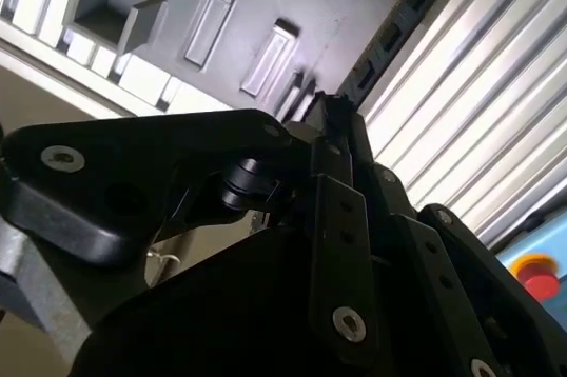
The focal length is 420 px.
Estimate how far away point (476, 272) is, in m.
0.098
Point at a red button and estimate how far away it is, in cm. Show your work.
Pixel: (538, 277)
Opposite edges: (529, 263), (548, 298)
Span in the image = √((548 - 529)² + (298 - 263)²) = 40 px
True span ≈ 2.9 cm
Depth = focal length × true span / span in the image = 420 × 2.9 / 40 = 30.4 cm
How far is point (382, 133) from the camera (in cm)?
32.0
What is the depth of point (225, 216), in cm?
10.5
